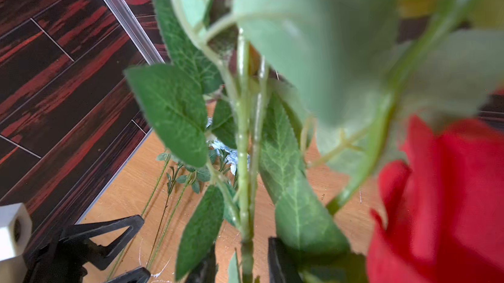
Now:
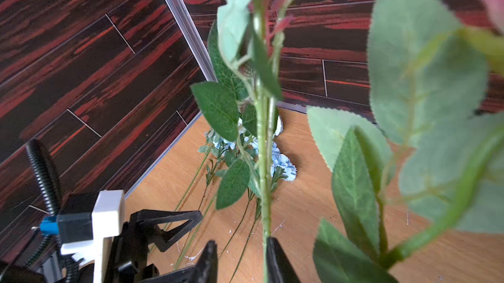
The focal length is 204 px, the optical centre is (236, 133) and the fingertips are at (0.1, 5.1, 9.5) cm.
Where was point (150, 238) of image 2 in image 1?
[83, 257]
